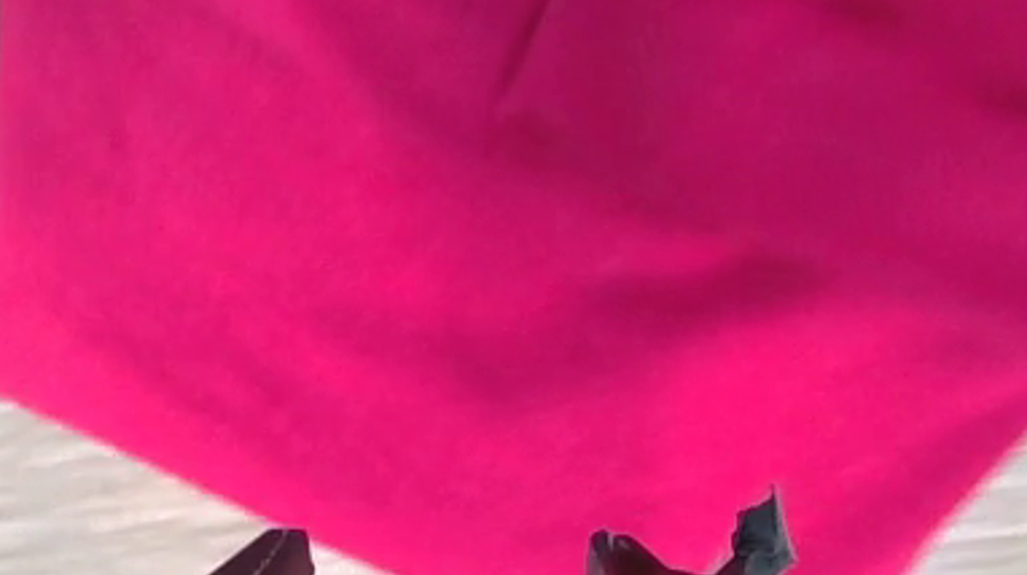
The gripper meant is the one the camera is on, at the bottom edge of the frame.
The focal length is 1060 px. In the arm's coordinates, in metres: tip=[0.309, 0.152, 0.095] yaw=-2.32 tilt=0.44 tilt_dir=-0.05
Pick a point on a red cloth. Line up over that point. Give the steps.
Red cloth: at (504, 173)
Spot straight below the gripper: (553, 344)
Offset right in the image ≈ -0.011 m
Offset up in the image ≈ 0.034 m
Image right, in the arm's axes = (cos(yaw), sin(yaw)) = (cos(-2.32), sin(-2.32)) = (-0.681, -0.732)
Image up, in the arm's axes = (-sin(yaw), cos(yaw)) = (0.732, -0.681)
Move = offset right × image right + offset up × image up = -0.011 × (-0.681, -0.732) + 0.034 × (0.732, -0.681) = (0.032, -0.015) m
Target = tip + move = (0.309, 0.152) + (0.032, -0.015) = (0.341, 0.137) m
Distance to move = √(0.032² + (-0.015)²) = 0.035 m
Lined up before moving (within 0.02 m)? 0.035 ≥ 0.02, so no
